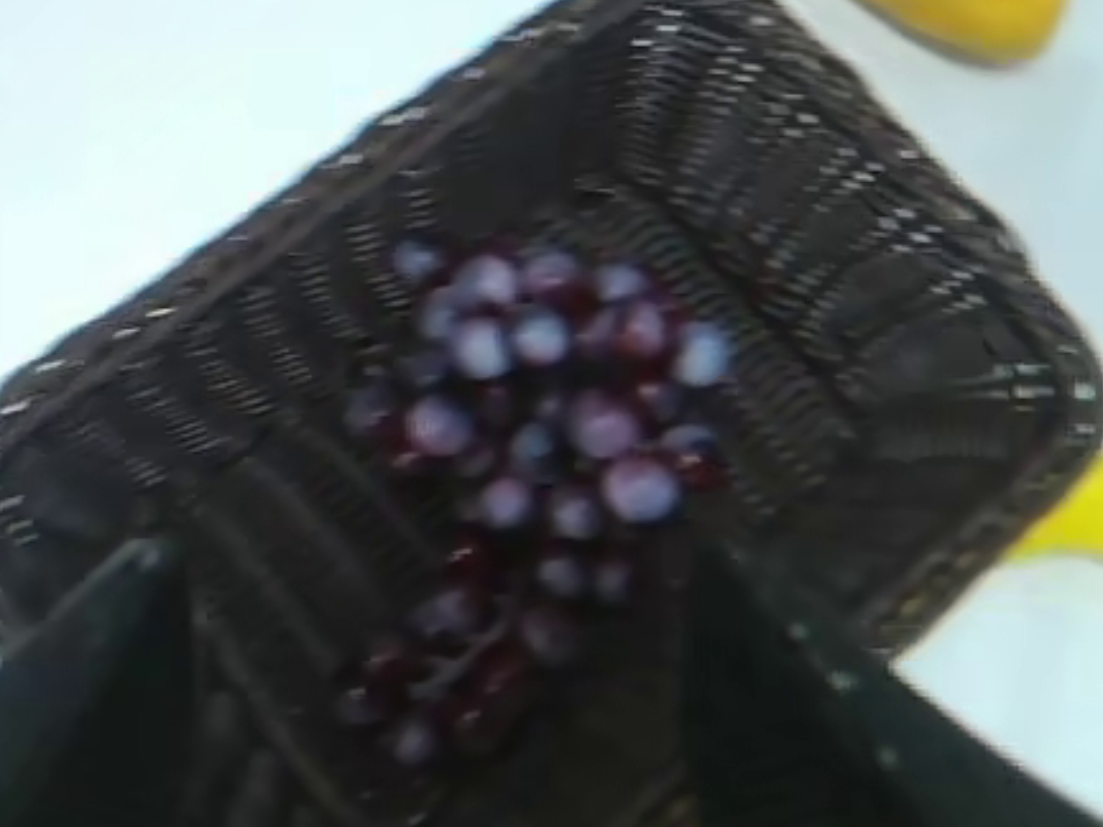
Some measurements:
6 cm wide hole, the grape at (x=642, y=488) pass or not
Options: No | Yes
Yes
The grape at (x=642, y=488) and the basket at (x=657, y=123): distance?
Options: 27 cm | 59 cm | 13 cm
13 cm
